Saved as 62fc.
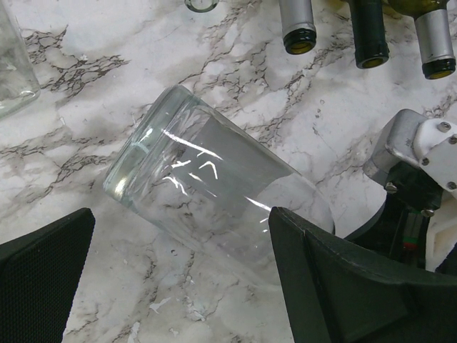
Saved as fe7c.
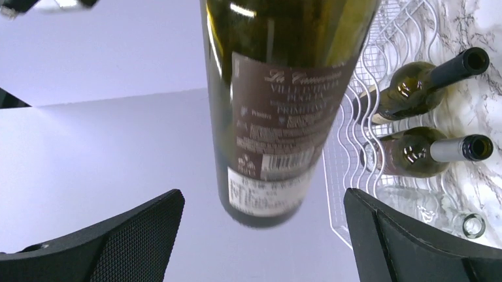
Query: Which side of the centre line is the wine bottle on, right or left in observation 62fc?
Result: right
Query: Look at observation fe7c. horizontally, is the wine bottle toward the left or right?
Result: right
